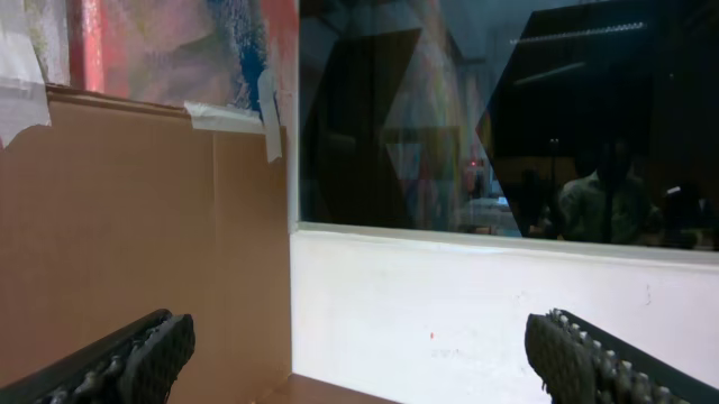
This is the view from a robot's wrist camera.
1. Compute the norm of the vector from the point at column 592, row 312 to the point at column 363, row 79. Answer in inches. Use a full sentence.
Taking depth into account, the point at column 592, row 312 and the point at column 363, row 79 are 25.3 inches apart.
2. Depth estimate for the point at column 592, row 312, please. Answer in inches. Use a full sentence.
The camera sees the point at column 592, row 312 at a depth of 24.8 inches.
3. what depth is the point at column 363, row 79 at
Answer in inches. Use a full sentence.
The point at column 363, row 79 lies at roughly 32.2 inches from the camera.
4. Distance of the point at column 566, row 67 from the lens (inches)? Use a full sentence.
The picture puts the point at column 566, row 67 at a depth of 25.8 inches.
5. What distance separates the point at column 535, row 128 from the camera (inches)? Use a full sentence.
The point at column 535, row 128 appears at a camera distance of 26.8 inches.
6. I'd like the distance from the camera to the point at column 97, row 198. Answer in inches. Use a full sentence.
Relative to the camera, the point at column 97, row 198 sits at a depth of 19.6 inches.
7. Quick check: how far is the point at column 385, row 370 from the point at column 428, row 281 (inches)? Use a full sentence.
The point at column 385, row 370 and the point at column 428, row 281 are 9.1 inches apart.
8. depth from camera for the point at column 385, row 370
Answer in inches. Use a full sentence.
Seen from the camera, the point at column 385, row 370 lies at a depth of 31.4 inches.
